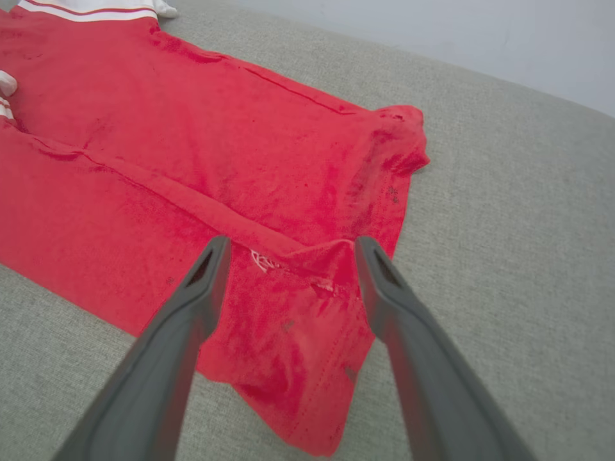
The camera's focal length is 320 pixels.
Between the spot at (x=544, y=291) and the spot at (x=376, y=410), the more distant from the lens is the spot at (x=544, y=291).
The spot at (x=448, y=109) appears at a camera distance of 11 inches.
Weighing the spot at (x=43, y=318) against the spot at (x=338, y=113) for camera distance, the nearer is the spot at (x=43, y=318).
Going straight from the spot at (x=448, y=109) to the spot at (x=556, y=381) covers 9 inches.
